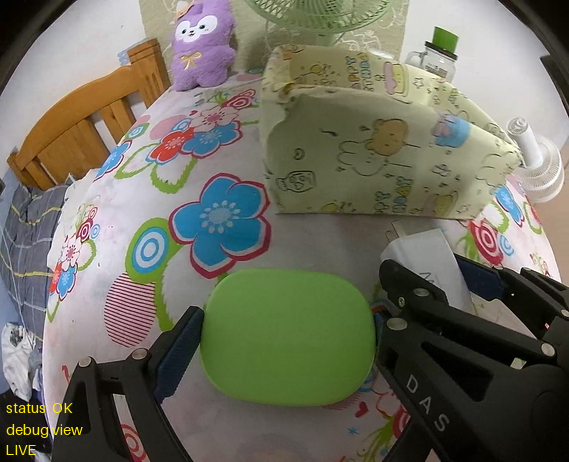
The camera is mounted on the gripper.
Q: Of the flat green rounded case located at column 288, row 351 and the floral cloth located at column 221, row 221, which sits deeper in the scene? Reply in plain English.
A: the floral cloth
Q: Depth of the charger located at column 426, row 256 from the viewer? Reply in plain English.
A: The charger located at column 426, row 256 sits about 114 mm away.
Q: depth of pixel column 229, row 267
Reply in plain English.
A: It's 146 mm away.
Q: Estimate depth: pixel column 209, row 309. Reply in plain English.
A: 108 mm, roughly.
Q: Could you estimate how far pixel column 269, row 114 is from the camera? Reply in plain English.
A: I'd estimate 88 mm.
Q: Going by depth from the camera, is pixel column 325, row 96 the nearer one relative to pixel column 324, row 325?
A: yes
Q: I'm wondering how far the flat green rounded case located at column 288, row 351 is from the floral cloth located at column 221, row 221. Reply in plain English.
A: Straight line: 110 mm.
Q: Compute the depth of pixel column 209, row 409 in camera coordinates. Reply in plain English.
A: I'd estimate 101 mm.
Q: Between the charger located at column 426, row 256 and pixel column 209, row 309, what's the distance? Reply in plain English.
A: approx 129 mm
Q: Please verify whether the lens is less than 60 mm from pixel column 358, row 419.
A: no
